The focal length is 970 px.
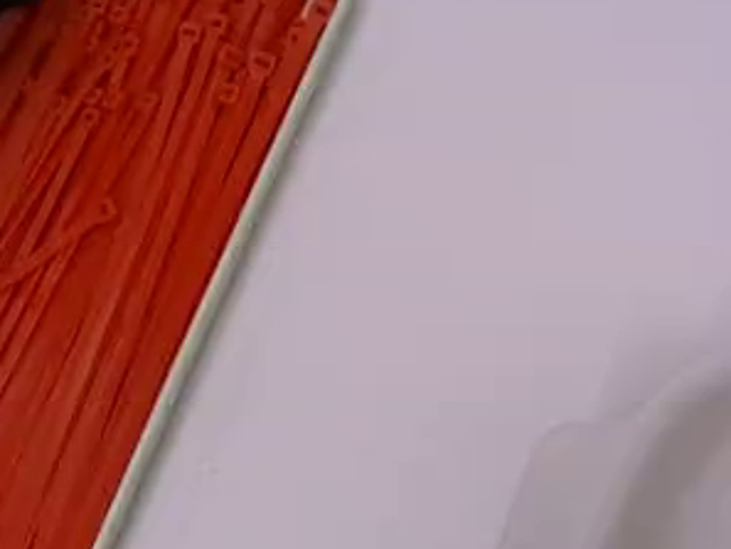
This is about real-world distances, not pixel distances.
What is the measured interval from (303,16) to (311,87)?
0.035 meters

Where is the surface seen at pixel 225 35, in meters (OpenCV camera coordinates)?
(-0.058, -0.098, 0.401)

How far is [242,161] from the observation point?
1.249 ft

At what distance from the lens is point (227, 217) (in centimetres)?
37.4

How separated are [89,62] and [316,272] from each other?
5.71 inches

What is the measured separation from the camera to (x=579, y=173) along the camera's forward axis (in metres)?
0.354

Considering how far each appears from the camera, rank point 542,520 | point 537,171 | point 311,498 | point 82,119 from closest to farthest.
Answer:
point 542,520
point 311,498
point 537,171
point 82,119

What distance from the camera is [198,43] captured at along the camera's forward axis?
0.403 meters

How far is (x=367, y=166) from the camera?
378 millimetres

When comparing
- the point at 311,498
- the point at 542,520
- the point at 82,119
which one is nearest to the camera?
the point at 542,520

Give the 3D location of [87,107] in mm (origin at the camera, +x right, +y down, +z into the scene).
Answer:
(-118, -70, 410)

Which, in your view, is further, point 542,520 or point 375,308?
point 375,308

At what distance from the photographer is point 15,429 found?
36.9 cm

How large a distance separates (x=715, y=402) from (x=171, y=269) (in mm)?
203

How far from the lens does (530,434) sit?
1.063 feet

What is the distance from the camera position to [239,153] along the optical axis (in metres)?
0.384

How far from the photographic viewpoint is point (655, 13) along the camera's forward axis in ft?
1.210

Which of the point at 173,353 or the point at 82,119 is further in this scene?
the point at 82,119

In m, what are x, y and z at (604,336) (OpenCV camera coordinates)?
(0.081, 0.021, 0.330)

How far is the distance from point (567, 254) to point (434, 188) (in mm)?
57

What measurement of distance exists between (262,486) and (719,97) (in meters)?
0.214

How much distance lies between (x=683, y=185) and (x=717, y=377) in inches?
3.50

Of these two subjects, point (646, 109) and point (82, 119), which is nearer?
point (646, 109)
